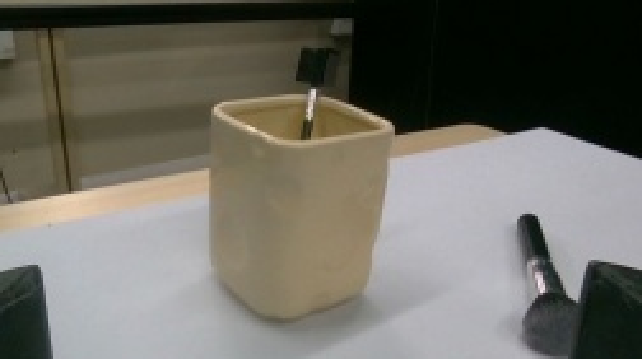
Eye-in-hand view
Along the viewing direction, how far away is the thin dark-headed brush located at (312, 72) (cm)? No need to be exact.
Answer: 34 cm.
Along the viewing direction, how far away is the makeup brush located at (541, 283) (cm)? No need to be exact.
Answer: 34 cm.
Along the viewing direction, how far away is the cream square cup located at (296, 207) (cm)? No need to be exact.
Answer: 27 cm.
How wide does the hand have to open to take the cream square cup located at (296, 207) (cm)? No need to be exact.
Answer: 10 cm.
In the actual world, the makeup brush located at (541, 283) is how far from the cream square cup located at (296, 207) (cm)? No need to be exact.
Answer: 17 cm.
